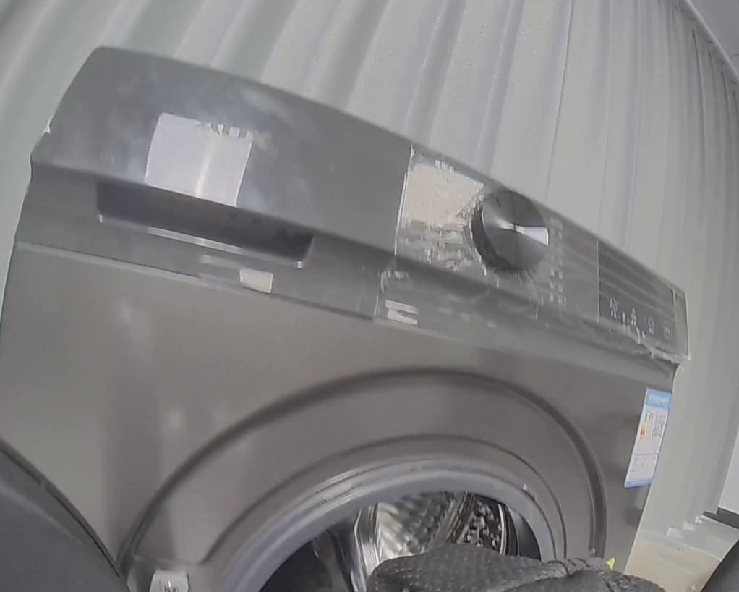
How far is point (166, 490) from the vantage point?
7.51 inches

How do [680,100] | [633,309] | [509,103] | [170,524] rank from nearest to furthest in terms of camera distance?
1. [170,524]
2. [633,309]
3. [509,103]
4. [680,100]

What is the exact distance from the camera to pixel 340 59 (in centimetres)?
79.9

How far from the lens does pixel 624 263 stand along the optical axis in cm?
30.9

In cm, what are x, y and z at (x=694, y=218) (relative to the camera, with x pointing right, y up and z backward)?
(139.3, 40.6, -127.1)

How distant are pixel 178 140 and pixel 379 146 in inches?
4.59

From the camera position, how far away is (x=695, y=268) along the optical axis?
126.1 centimetres

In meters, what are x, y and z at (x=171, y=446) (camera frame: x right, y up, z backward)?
(-0.113, -0.078, -0.192)

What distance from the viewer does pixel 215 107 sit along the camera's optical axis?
0.672 feet

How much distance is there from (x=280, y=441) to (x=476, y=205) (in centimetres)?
19.9

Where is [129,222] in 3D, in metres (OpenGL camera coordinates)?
(-0.129, 0.042, -0.191)

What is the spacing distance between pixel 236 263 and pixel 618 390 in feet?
1.096

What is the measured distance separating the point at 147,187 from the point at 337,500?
0.685ft

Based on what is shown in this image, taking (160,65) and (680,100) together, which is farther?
(680,100)

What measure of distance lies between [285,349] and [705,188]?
2.044 metres

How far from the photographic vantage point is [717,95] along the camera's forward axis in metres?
1.500

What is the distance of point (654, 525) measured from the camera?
3.816 ft

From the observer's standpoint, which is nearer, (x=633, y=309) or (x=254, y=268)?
(x=254, y=268)

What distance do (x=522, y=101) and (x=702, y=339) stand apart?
1339 mm

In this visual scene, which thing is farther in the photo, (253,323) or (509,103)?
(509,103)

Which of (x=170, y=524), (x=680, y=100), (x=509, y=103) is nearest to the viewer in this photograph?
(x=170, y=524)

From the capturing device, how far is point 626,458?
0.302m

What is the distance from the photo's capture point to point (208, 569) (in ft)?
0.646
